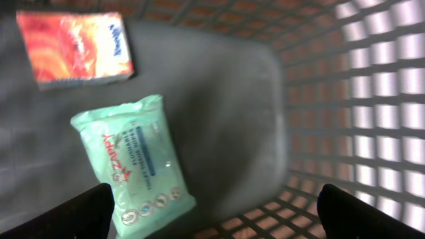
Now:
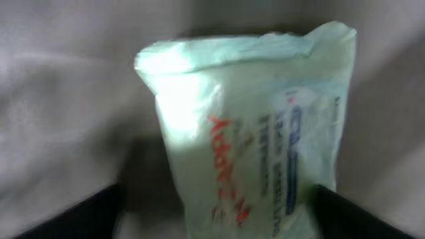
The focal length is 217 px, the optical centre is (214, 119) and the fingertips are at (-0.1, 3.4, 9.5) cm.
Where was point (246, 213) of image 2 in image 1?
[128, 174]
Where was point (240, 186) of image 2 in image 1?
[121, 161]
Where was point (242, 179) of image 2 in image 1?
[122, 158]
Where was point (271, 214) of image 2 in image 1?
[142, 174]
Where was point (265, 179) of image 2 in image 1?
[133, 157]
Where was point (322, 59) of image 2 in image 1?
[147, 108]
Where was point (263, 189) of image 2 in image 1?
[133, 162]
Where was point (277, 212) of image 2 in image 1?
[145, 173]
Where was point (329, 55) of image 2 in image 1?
[150, 106]
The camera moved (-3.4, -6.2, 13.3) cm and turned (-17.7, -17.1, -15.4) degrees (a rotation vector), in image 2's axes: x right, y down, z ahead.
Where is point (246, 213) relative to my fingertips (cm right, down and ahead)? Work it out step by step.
Same point in image 1: (128, 174)
Lens distortion: small
Without the rotation = (128, 174) rotated by (17.7, 17.1, 15.4) degrees = (196, 90)
Disparity in y = 90 - 213 = -123 px
Pixels from centre = 90 - 119 = -29 px
Depth = (focal length * move down - pixels from centre * move ahead) / disparity = (217 * (-6.2) - (-29) * 13.3) / (-123) = (-1345.4 - (-385.7)) / (-123) = -959.7 / (-123) = 7.8 cm
Right of the camera = (x - centre x) * depth / focal length = (246 - 214) * 7.8 / 217 = 1.2 cm
Down from the camera = (y - centre y) * depth / focal length = (213 - 119) * 7.8 / 217 = 3.4 cm
Offset = (right, down, depth) - fingertips = (1.2, 3.4, 7.8) - (-0.1, 3.4, 9.5) = (1.3, 0.0, -1.7) cm
Between the fingers? yes
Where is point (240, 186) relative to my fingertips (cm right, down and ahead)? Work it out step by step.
Same point in image 1: (121, 161)
Lens distortion: small
Without the rotation = (121, 161) rotated by (17.7, 17.1, 15.4) degrees = (192, 77)
Disparity in y = 77 - 186 = -109 px
Pixels from centre = 77 - 119 = -42 px
Depth = (focal length * move down - pixels from centre * move ahead) / disparity = (217 * (-6.2) - (-42) * 13.3) / (-109) = (-1345.4 - (-558.6)) / (-109) = -786.8 / (-109) = 7.2 cm
Right of the camera = (x - centre x) * depth / focal length = (240 - 214) * 7.2 / 217 = 0.9 cm
Down from the camera = (y - centre y) * depth / focal length = (186 - 119) * 7.2 / 217 = 2.2 cm
Offset = (right, down, depth) - fingertips = (0.9, 2.2, 7.2) - (-0.1, 3.4, 9.5) = (1.0, -1.2, -2.3) cm
Between the fingers? no
